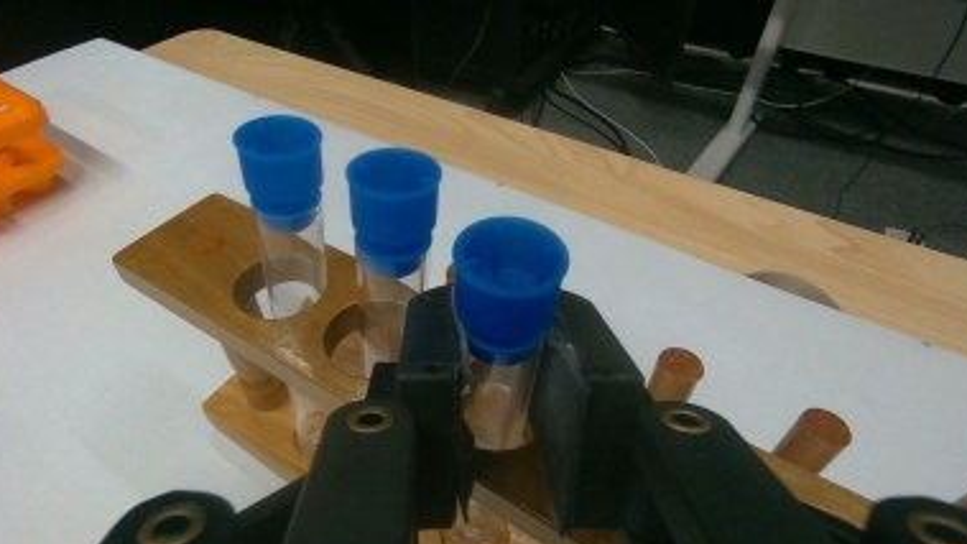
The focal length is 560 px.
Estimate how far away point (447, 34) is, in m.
1.387
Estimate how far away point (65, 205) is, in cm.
30.5
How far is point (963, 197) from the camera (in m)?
1.287
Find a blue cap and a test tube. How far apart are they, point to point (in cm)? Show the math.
Blue cap: pixel (511, 256), depth ≈ 7.0 cm
Test tube: pixel (394, 174), depth ≈ 9.7 cm
Difference in the image plane ≈ 2.4 cm
Depth difference = 9.7 − 7.0 = 2.7 cm
Straight-line distance = √(difference in the image plane² + depth difference²) = √(2.4² + 2.7²) = 3.6 cm
